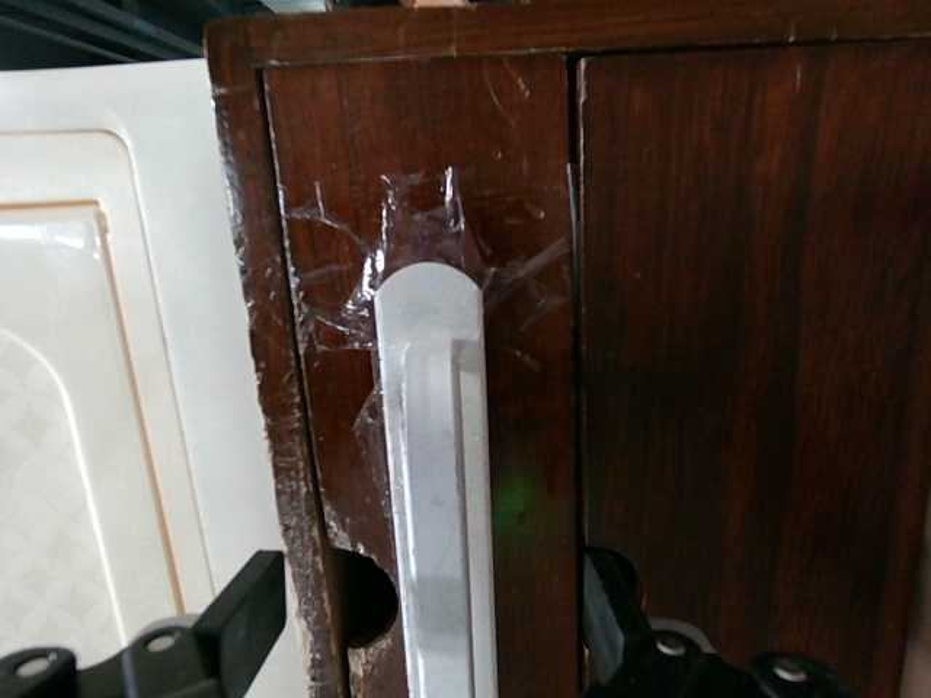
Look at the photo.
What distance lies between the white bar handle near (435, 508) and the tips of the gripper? 1.0 inches in a straight line.
